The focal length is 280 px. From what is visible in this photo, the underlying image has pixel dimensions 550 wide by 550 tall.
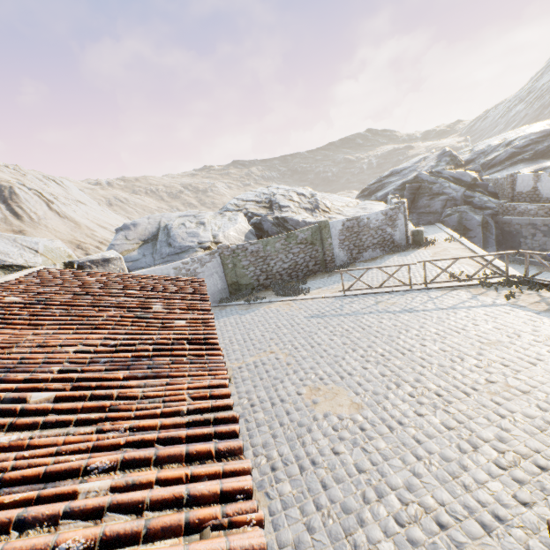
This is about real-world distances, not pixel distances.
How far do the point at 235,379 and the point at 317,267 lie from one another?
424 inches

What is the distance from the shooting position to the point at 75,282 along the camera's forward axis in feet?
21.4

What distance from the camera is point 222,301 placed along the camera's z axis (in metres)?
16.1

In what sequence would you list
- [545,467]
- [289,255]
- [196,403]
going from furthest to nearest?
[289,255] → [545,467] → [196,403]

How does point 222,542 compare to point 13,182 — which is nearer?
point 222,542

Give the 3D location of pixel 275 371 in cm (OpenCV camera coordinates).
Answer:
(3, 295, 864)

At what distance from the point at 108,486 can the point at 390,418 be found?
5.79 metres

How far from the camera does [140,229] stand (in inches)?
783

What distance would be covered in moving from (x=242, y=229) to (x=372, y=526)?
1733 cm

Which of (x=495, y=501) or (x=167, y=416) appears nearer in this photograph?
(x=167, y=416)

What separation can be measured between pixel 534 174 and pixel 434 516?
25.8m

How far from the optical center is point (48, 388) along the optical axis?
8.92 feet

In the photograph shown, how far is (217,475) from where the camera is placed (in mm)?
2019

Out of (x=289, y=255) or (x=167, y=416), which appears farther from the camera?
(x=289, y=255)

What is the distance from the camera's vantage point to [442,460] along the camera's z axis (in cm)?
495

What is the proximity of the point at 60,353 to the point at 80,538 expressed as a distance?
8.07 ft

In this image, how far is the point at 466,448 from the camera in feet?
16.6

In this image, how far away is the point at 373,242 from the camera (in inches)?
742

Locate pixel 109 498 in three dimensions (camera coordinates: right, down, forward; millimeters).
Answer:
(-1010, 1358, 1710)

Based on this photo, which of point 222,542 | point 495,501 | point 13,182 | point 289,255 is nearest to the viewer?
point 222,542

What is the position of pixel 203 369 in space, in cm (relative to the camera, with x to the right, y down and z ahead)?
(-87, 115, 342)

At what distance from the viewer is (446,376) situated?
691cm

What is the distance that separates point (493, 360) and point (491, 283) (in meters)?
5.58
